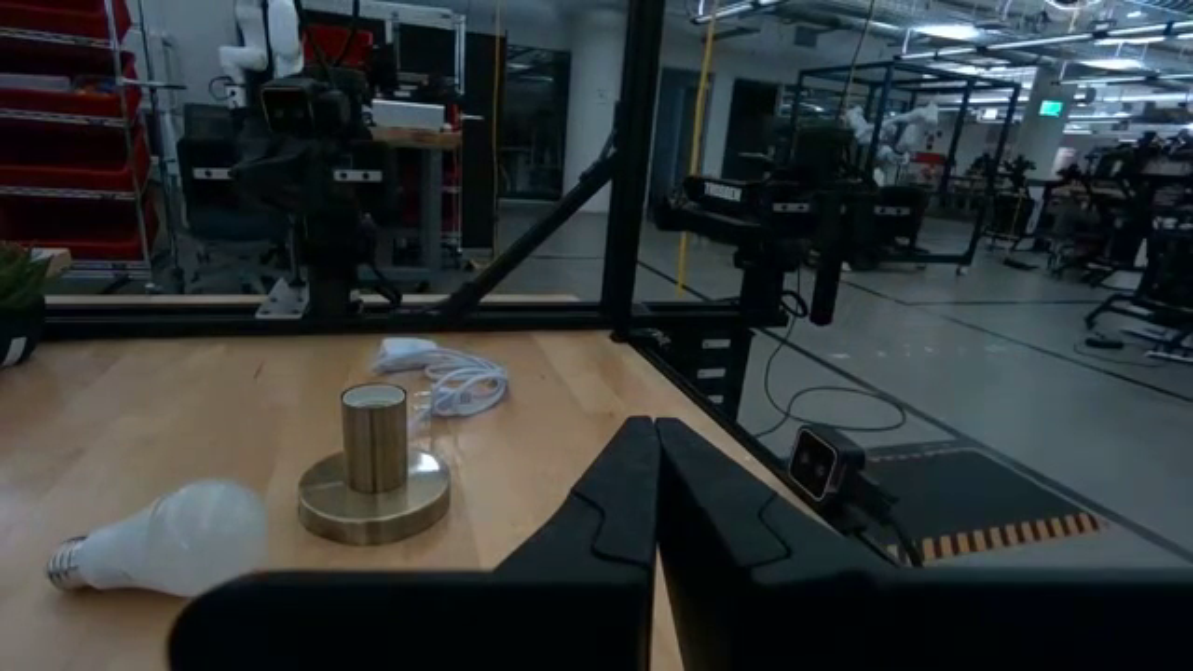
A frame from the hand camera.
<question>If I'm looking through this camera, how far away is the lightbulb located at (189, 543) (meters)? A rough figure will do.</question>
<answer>Depth: 0.29 m.</answer>
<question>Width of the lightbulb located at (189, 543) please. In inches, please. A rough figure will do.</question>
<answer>Around 2 in across.</answer>
